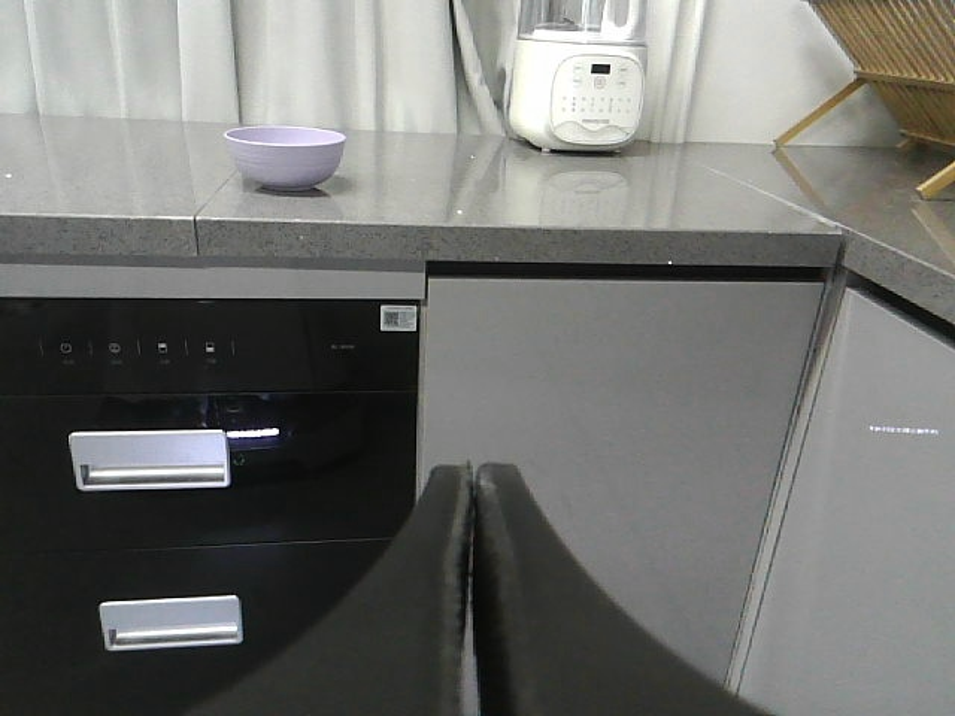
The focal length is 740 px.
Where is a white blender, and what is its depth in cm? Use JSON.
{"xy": [578, 81], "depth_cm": 110.9}
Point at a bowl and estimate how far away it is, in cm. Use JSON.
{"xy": [284, 157], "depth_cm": 80.8}
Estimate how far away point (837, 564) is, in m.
0.836
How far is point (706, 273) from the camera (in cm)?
82.1
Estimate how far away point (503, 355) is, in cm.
83.4
